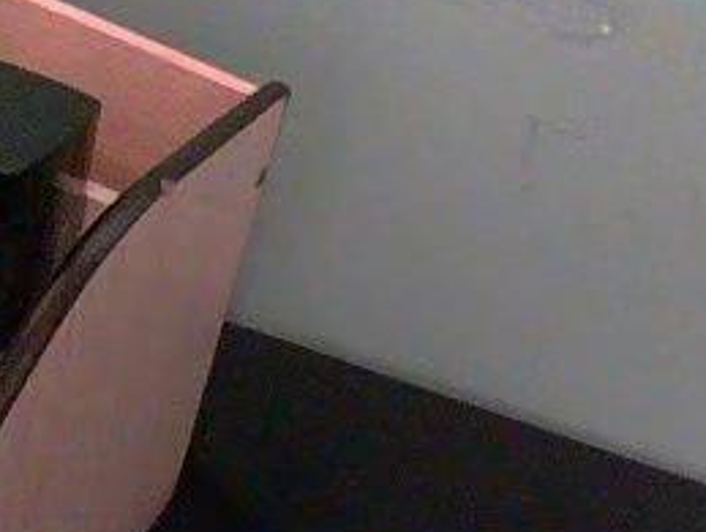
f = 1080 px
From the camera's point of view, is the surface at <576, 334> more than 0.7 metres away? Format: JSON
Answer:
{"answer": false}
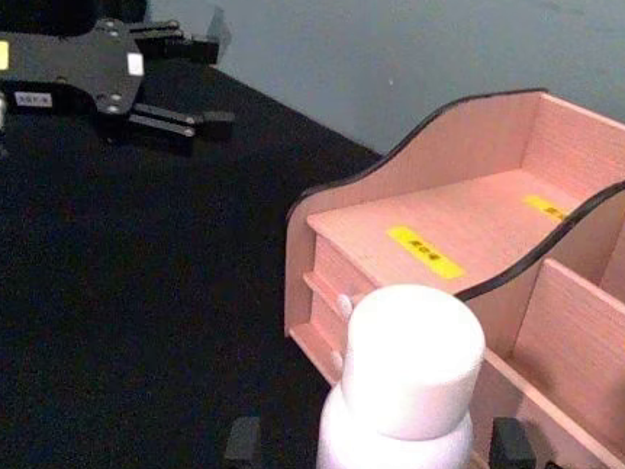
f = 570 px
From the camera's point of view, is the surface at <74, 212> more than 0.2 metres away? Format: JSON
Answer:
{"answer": true}
